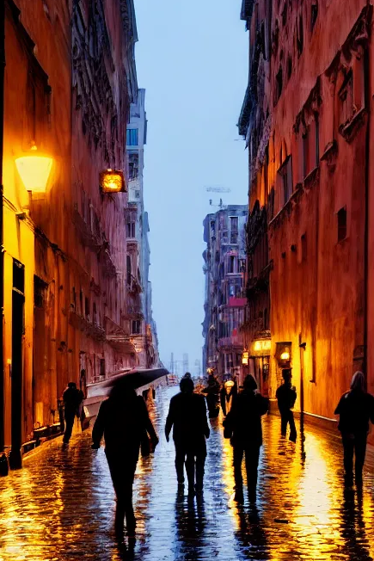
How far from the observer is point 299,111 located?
35.6 meters

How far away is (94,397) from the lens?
36.3m

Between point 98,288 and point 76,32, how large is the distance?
45.9 ft

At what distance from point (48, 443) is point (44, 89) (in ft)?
29.2

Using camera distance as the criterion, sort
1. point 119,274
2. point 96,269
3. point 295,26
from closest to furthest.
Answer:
point 295,26 → point 96,269 → point 119,274

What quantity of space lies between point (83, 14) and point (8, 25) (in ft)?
65.4

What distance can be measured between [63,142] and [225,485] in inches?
703

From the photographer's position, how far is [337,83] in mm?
27403

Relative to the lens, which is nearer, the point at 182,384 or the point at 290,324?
the point at 182,384

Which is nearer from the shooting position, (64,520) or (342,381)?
(64,520)

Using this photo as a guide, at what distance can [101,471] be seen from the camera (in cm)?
1791

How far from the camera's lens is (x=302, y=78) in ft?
116

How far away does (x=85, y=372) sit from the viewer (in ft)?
126

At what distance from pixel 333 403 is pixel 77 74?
52.5 ft

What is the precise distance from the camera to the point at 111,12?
59.2 metres

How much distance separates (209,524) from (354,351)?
1264 centimetres

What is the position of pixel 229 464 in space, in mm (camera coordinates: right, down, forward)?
(845, 3606, 19390)

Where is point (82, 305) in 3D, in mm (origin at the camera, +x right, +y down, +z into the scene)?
(-4089, 955, 38560)

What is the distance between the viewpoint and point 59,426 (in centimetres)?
2748

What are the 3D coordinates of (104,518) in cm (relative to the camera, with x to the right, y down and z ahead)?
(-99, 284, 1176)

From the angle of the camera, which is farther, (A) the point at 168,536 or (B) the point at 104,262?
(B) the point at 104,262

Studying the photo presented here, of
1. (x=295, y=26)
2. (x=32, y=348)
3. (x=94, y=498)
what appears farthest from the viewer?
(x=295, y=26)

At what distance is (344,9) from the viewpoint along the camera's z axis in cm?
2586
